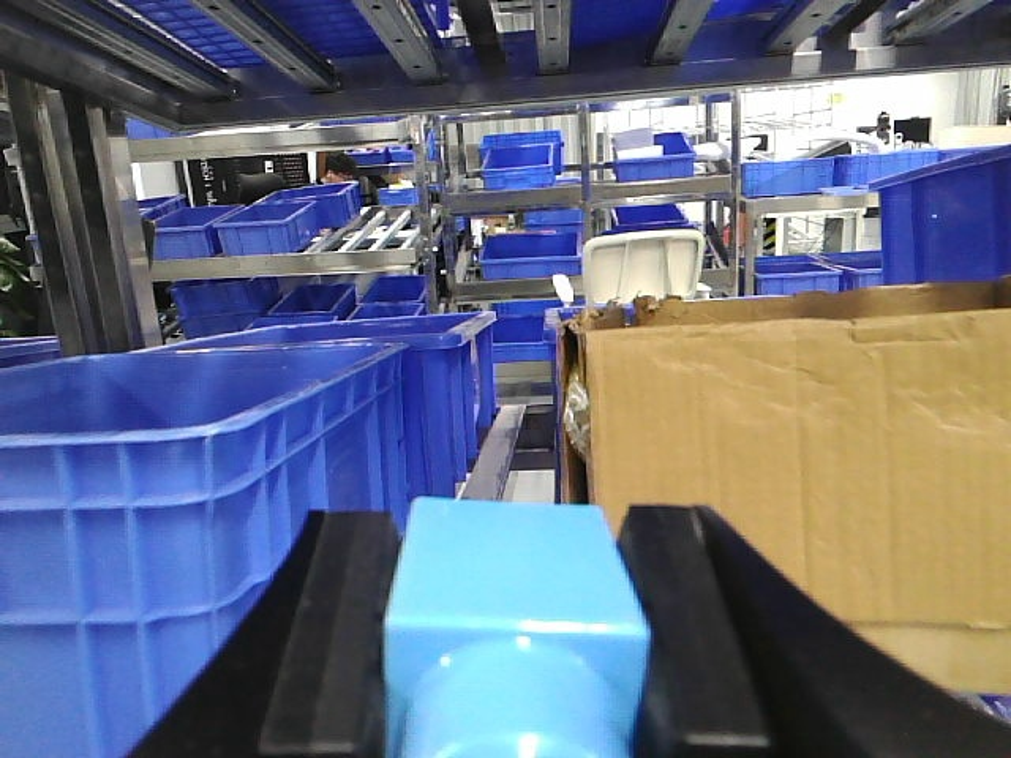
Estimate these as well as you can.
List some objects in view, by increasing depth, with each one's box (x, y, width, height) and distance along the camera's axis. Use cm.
large blue plastic bin: [0, 344, 403, 414]; 32.2 cm
cardboard box: [559, 281, 452, 411]; 39.4 cm
blue plastic crate: [190, 313, 306, 186]; 75.5 cm
large blue plastic bin: [870, 147, 141, 137]; 89.9 cm

